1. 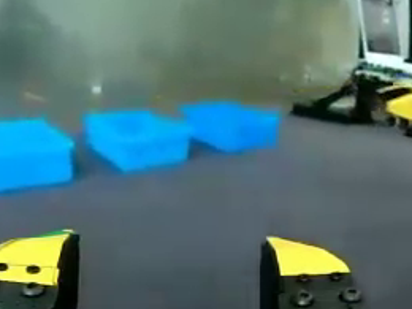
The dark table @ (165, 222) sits 340mm from the camera.
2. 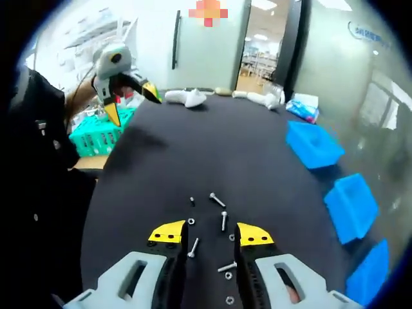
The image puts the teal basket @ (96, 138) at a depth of 1011mm.
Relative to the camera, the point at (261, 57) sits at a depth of 3039mm.
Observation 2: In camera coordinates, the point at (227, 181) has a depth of 209mm.
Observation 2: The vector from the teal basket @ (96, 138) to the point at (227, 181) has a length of 1476mm.
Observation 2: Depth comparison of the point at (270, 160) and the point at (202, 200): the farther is the point at (270, 160).
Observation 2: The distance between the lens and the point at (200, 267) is 116mm.
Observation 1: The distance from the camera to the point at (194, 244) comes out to 305mm.
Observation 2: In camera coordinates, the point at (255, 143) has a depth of 290mm.
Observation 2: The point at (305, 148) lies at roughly 250mm from the camera.
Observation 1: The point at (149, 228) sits 326mm from the camera.
